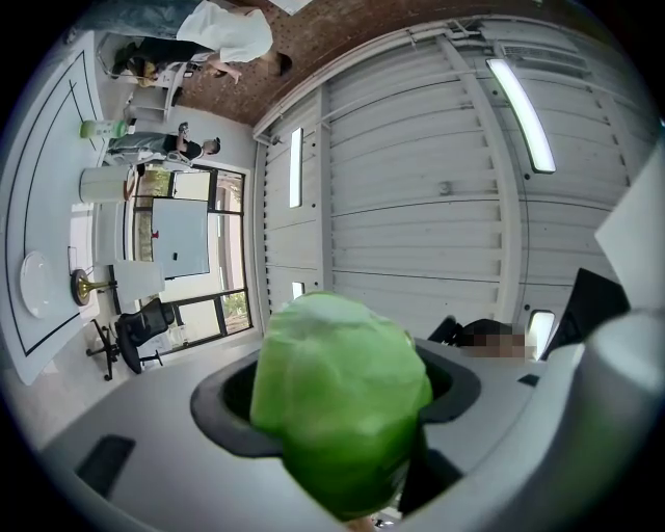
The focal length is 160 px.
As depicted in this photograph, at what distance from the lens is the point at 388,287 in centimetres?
167.0

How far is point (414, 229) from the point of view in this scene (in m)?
1.447

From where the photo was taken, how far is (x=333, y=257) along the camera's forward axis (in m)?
2.084

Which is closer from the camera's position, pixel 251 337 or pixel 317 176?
pixel 317 176

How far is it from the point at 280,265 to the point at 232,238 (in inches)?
50.57

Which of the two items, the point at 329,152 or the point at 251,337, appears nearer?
the point at 329,152

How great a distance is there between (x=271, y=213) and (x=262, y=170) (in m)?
1.100

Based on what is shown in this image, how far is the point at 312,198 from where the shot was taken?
2217 millimetres

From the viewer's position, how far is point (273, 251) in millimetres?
2965

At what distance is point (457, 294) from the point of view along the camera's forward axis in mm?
1248

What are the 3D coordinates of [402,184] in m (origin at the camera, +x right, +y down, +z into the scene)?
(0.700, -0.841, 1.452)

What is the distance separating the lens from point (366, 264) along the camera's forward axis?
71.03 inches

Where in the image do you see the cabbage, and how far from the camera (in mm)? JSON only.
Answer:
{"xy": [340, 400], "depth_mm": 51}

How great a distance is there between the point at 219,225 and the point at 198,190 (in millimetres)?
841

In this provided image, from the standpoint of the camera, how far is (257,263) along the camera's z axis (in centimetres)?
308.1

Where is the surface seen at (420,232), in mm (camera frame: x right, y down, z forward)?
(836, -325, 1415)

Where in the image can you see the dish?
(34, 285)

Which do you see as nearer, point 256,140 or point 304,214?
point 304,214

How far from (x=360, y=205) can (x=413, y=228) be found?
0.674 metres
